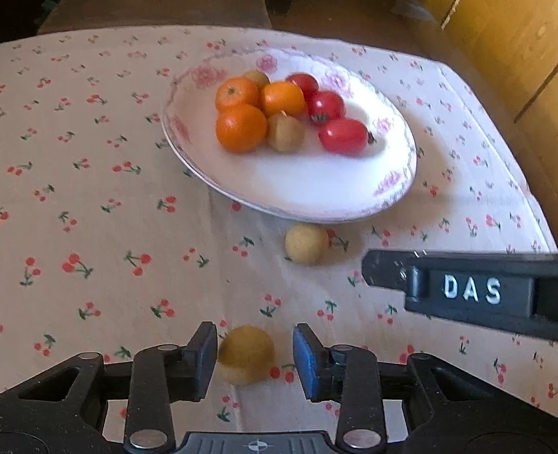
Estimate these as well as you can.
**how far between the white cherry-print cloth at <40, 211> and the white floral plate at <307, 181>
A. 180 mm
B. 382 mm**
A. 180 mm

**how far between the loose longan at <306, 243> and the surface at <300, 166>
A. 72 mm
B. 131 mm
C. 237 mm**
A. 72 mm

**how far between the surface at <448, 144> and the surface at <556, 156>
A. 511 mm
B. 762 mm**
A. 511 mm

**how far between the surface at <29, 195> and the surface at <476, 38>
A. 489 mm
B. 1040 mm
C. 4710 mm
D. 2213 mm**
B. 1040 mm

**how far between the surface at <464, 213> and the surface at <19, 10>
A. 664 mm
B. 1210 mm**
A. 664 mm

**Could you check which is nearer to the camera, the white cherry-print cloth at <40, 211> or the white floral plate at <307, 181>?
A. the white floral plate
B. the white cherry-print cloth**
B. the white cherry-print cloth

